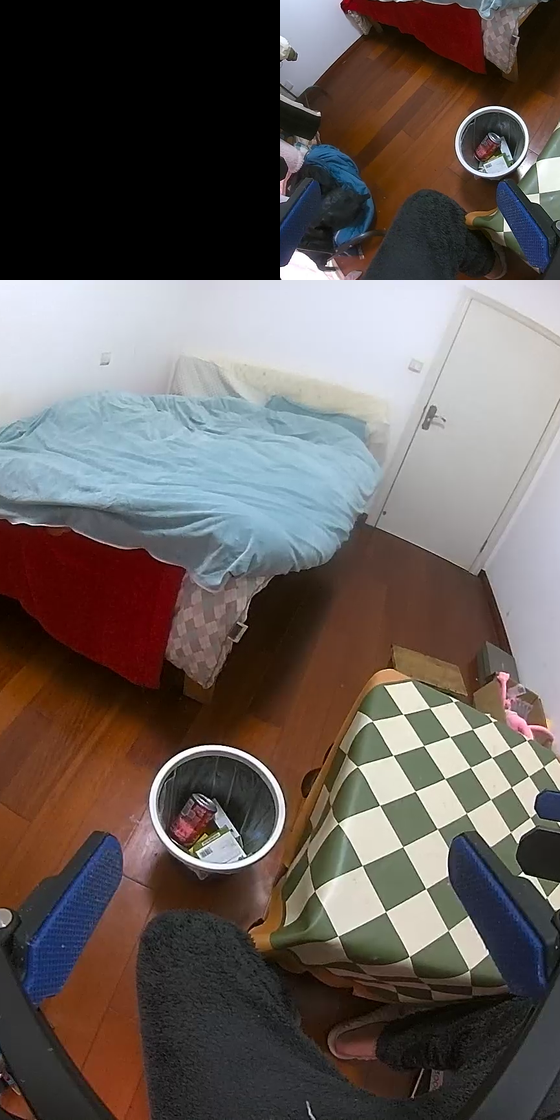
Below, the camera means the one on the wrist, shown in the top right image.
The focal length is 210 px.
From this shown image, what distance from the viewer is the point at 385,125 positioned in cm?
122.9

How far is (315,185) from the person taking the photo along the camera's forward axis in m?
0.101

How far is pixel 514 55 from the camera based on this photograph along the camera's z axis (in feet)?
2.554

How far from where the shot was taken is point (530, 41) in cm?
106.8

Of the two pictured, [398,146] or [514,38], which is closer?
[514,38]

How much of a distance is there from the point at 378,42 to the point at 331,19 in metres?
0.490

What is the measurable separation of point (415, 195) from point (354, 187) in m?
0.557

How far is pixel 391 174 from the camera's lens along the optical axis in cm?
106.9

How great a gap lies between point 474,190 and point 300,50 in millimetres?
1714

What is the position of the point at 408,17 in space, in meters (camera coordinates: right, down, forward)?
(-0.062, -0.716, 1.080)

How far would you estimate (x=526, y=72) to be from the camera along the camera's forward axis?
999 millimetres

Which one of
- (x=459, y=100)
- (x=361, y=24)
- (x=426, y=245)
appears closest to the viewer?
(x=426, y=245)

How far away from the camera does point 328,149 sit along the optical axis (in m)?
1.021

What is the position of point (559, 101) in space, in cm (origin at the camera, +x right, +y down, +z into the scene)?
(68.7, -17.1, 85.9)

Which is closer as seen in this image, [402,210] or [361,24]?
[402,210]

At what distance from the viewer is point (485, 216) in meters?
0.458

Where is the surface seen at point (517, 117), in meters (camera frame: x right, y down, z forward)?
(0.321, -0.066, 0.640)

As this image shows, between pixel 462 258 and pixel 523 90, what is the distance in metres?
0.861

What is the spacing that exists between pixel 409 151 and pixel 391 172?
145 millimetres

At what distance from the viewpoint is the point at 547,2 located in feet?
3.705

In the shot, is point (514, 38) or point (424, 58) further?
point (424, 58)

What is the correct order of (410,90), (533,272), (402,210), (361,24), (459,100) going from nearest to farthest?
1. (402,210)
2. (533,272)
3. (459,100)
4. (410,90)
5. (361,24)

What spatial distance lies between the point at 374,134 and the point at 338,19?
1.166m
